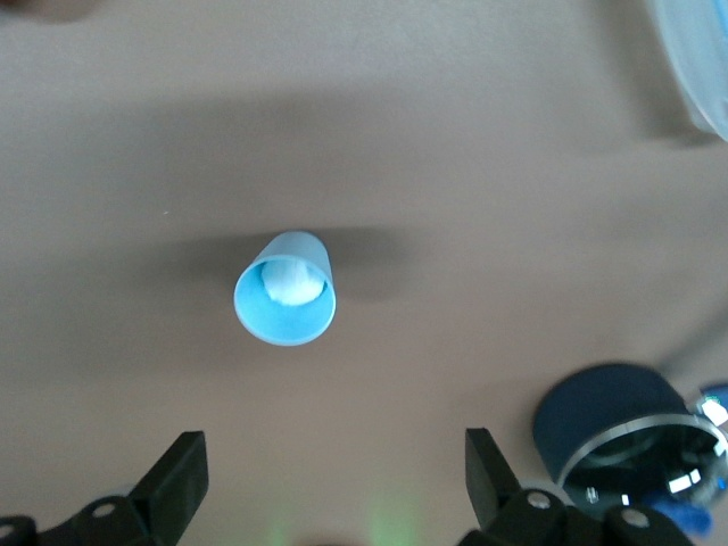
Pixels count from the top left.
Of pixel (32, 274) and pixel (266, 422), the camera is closer to pixel (32, 274).
The segment joining pixel (115, 238) and pixel (61, 364) has a length of 0.167 m.
The distance from pixel (222, 515) to pixel (127, 423) is 0.181 m.
The z-distance from the camera to pixel (127, 423) is 0.491 m.
In camera coordinates, pixel (61, 364) has a depth of 0.454 m.
